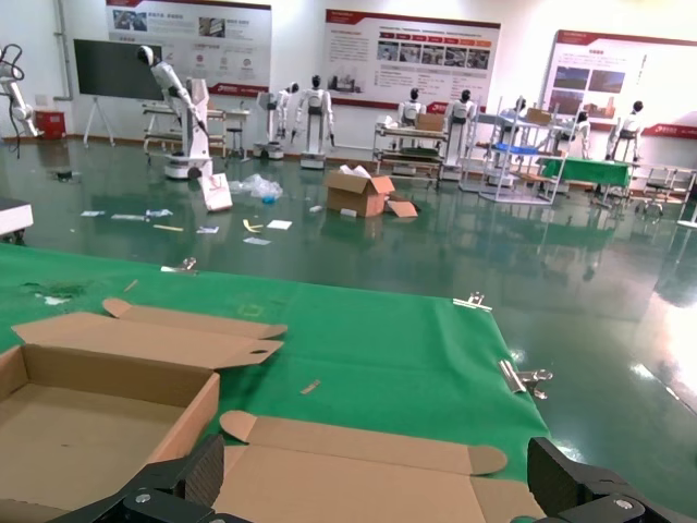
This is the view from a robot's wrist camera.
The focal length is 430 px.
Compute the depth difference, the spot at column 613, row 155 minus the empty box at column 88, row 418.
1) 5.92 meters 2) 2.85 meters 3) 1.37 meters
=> 1
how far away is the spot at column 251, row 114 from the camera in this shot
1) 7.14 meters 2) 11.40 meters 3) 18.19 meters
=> 1
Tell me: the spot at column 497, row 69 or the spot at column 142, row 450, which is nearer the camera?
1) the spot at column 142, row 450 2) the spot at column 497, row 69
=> 1
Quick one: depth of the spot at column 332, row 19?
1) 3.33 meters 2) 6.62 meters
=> 2
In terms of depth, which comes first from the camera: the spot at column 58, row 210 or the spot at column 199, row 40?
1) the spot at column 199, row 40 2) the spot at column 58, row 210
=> 2
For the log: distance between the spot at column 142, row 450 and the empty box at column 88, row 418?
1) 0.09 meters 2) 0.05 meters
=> 1
